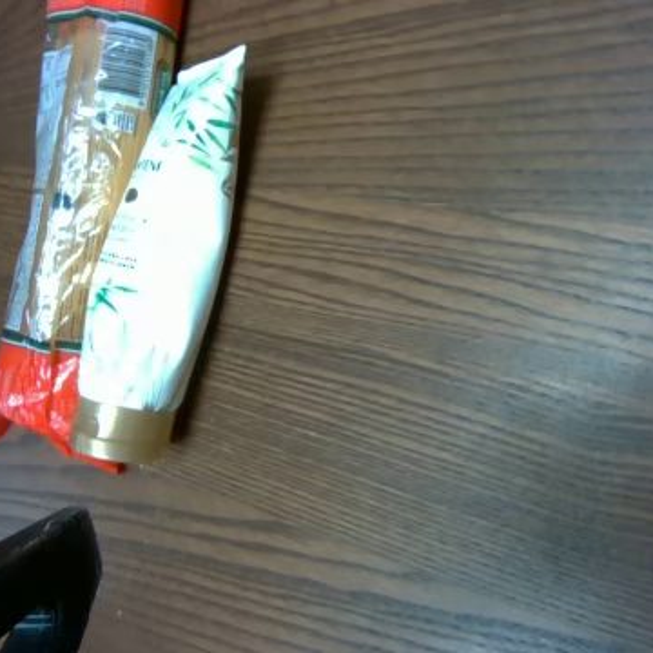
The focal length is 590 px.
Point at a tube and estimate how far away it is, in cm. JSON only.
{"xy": [160, 260], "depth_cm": 29.0}
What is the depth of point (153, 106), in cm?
32.2
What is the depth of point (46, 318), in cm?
30.9
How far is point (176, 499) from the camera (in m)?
0.318
